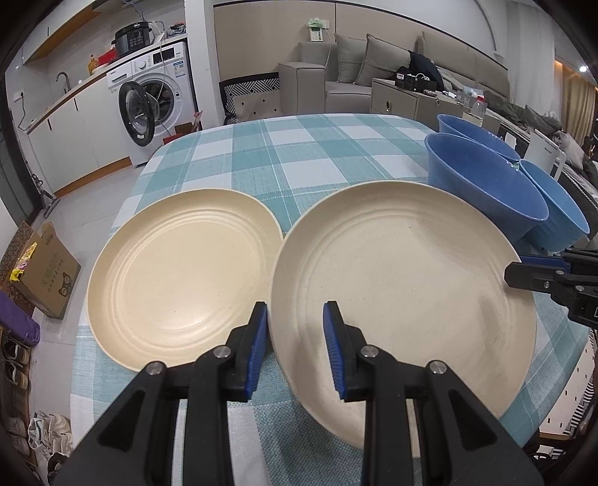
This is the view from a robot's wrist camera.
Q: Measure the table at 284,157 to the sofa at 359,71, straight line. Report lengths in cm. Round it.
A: Looks like 172 cm.
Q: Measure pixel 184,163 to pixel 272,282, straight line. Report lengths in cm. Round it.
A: Looks like 34 cm.
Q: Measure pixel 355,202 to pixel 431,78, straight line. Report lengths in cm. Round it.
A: Looks like 184 cm.
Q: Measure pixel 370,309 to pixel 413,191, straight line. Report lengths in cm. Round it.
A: Looks like 11 cm.
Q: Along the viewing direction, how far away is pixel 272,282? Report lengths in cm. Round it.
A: Close to 13 cm.
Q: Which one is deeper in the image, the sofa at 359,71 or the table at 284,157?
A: The farther one is the sofa.
